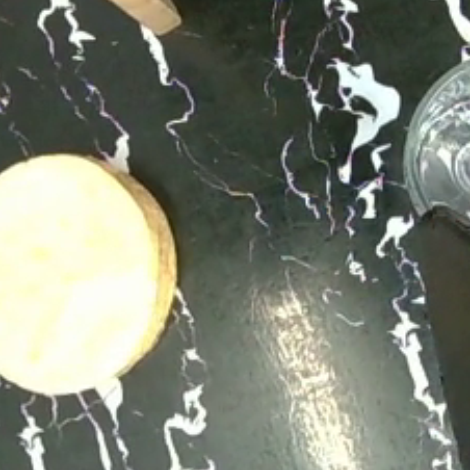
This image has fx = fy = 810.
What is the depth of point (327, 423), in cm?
37.3
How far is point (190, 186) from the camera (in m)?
0.400
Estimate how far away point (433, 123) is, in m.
0.266
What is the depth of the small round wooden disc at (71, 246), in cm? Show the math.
True span ≈ 10.8 cm
Edges: (58, 394), (79, 156)
Apparent span = √((79 − 58)² + (394 − 156)²) = 239 px
Depth = focal length × true span / apparent span = 810 × 10.8 / 239 = 36.6 cm
